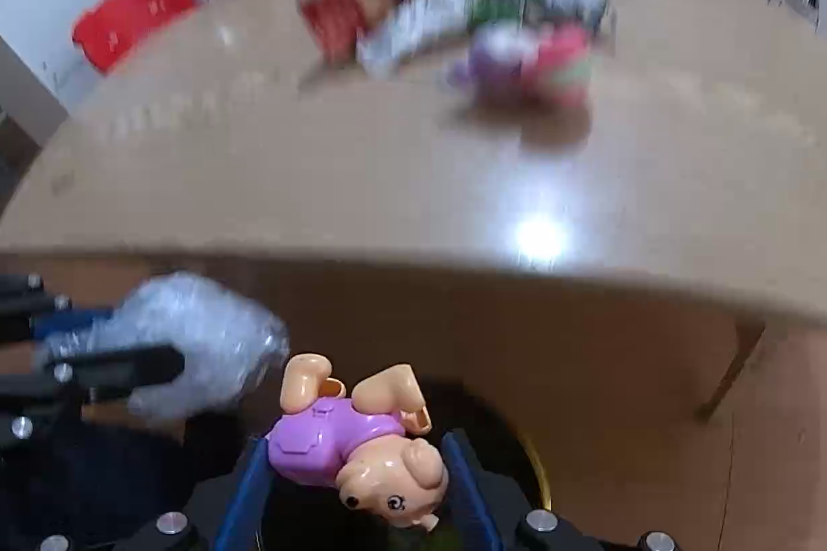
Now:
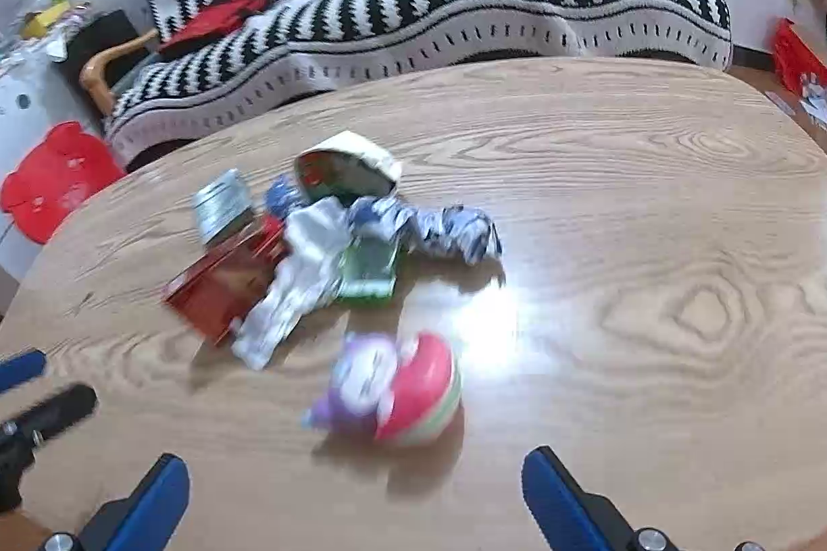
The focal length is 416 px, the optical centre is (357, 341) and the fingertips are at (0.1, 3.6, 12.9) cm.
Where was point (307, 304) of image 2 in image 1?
[437, 29]
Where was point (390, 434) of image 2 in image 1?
[534, 76]
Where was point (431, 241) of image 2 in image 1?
[554, 10]
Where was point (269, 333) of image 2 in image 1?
[398, 46]
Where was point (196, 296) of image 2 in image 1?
[331, 10]
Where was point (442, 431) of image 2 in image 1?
[575, 105]
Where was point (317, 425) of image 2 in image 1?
[456, 81]
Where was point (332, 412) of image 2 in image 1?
[473, 65]
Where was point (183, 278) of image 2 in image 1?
out of view
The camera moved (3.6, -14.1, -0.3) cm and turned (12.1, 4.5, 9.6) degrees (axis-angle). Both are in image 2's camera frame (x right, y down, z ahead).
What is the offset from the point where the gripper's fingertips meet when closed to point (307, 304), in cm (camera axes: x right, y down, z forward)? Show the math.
Match in image 1: (437, 29)
Lens distortion: too large to triangulate
Depth by eye ≈ 26.4 cm
Right of the camera = (x - centre x) * depth / focal length = (307 - 357) * 26.4 / 416 = -3.2 cm
Down from the camera = (y - centre y) * depth / focal length = (304 - 341) * 26.4 / 416 = -2.3 cm
Offset = (right, down, depth) - fingertips = (-3.2, -2.3, 26.4) - (0.1, 3.6, 12.9) = (-3.3, -5.9, 13.5) cm
Would closing now pinch that exact spot? no
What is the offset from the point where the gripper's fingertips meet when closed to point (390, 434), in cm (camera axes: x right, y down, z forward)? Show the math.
Match in image 1: (534, 76)
Lens distortion: too large to triangulate
Depth by eye ≈ 18.3 cm
Right of the camera = (x - centre x) * depth / focal length = (390 - 357) * 18.3 / 416 = 1.5 cm
Down from the camera = (y - centre y) * depth / focal length = (434 - 341) * 18.3 / 416 = 4.1 cm
Offset = (right, down, depth) - fingertips = (1.5, 4.1, 18.3) - (0.1, 3.6, 12.9) = (1.4, 0.5, 5.4) cm
Would closing now pinch that exact spot? no
